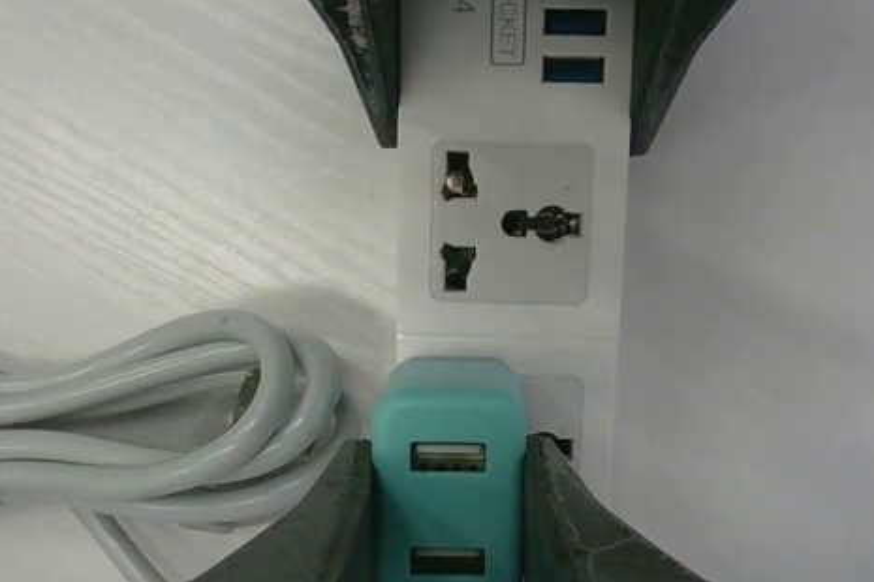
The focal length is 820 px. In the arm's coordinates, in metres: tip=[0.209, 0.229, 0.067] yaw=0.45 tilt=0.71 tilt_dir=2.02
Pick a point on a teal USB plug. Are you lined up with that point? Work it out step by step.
Teal USB plug: pixel (450, 413)
Going straight down, the gripper lands at: (451, 452)
Gap right in the picture ≈ 0.000 m
Gap up in the picture ≈ 0.011 m
Picture right, in the arm's axes = (cos(yaw), sin(yaw)) = (cos(0.45), sin(0.45)) = (0.900, 0.435)
Picture up, in the arm's axes = (-sin(yaw), cos(yaw)) = (-0.435, 0.900)
Move = gap right × picture right + gap up × picture up = 0.000 × (0.900, 0.435) + 0.011 × (-0.435, 0.900) = (-0.005, 0.010) m
Target = tip + move = (0.209, 0.229) + (-0.005, 0.010) = (0.204, 0.239) m
Distance to move = √((-0.005)² + 0.010²) = 0.011 m
Lined up (within 0.02 m)? 0.011 < 0.02, so yes
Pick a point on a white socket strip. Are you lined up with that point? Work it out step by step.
White socket strip: pixel (515, 72)
Going straight down, the gripper lands at: (451, 452)
Gap right in the picture ≈ 0.013 m
Gap up in the picture ≈ 0.071 m
Picture right, in the arm's axes = (cos(yaw), sin(yaw)) = (cos(0.45), sin(0.45)) = (0.900, 0.435)
Picture up, in the arm's axes = (-sin(yaw), cos(yaw)) = (-0.435, 0.900)
Move = gap right × picture right + gap up × picture up = 0.013 × (0.900, 0.435) + 0.071 × (-0.435, 0.900) = (-0.019, 0.070) m
Target = tip + move = (0.209, 0.229) + (-0.019, 0.070) = (0.190, 0.299) m
Distance to move = √((-0.019)² + 0.070²) = 0.073 m
Lined up (within 0.02 m)? 0.073 ≥ 0.02, so no
